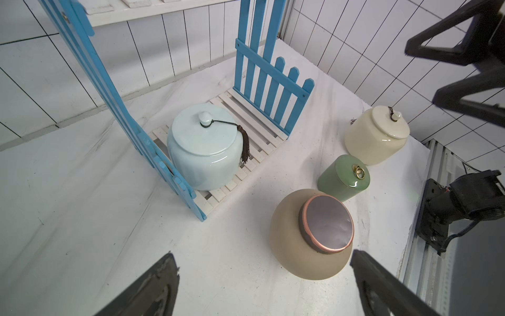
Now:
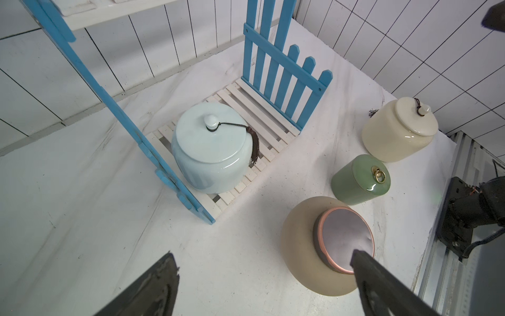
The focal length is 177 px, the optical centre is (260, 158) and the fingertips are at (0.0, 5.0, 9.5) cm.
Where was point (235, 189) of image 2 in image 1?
[226, 187]
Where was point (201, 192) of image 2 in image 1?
[193, 189]
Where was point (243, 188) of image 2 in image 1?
[234, 187]
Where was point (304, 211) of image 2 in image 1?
[291, 200]
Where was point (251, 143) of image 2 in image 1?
[241, 142]
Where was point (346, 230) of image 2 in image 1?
[328, 214]
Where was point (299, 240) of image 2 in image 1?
[285, 227]
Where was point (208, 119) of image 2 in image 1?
[202, 115]
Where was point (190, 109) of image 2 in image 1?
[185, 109]
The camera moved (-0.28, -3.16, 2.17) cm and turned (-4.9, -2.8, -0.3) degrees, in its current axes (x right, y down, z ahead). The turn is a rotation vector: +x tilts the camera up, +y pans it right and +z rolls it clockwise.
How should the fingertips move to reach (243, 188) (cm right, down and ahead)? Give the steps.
In image 1: (234, 187)
Lens distortion: small
Corrected for the turn = (234, 187) rotated by (4.9, 2.8, 0.3) degrees = (243, 171)
Parallax in y = 171 - 188 = -17 px
Pixels from centre = 171 - 158 = 13 px
Depth = (focal length * move down - pixels from centre * move ahead) / parallax = (177 * (-3.16) - 13 * 2.17) / (-17) = (-559.32 - 28.21) / (-17) = -587.53 / (-17) = 34.6 cm
Right of the camera ≈ -3.3 cm
Down from the camera ≈ 5.5 cm
Offset = (right, down, depth) - fingertips = (-3.3, 5.5, 34.6) - (0.0, 5.0, 9.5) = (-3.3, 0.5, 25.1) cm
Between the fingers? no
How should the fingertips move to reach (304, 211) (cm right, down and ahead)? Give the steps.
In image 1: (291, 200)
Lens distortion: small
Corrected for the turn = (291, 200) rotated by (4.9, 2.8, 0.3) degrees = (299, 185)
Parallax in y = 185 - 211 = -26 px
Pixels from centre = 185 - 158 = 27 px
Depth = (focal length * move down - pixels from centre * move ahead) / parallax = (177 * (-3.16) - 27 * 2.17) / (-26) = (-559.32 - 58.59) / (-26) = -617.91 / (-26) = 23.8 cm
Right of the camera ≈ 5.9 cm
Down from the camera ≈ 6.6 cm
Offset = (right, down, depth) - fingertips = (5.9, 6.6, 23.8) - (0.0, 5.0, 9.5) = (5.9, 1.6, 14.3) cm
Between the fingers? no
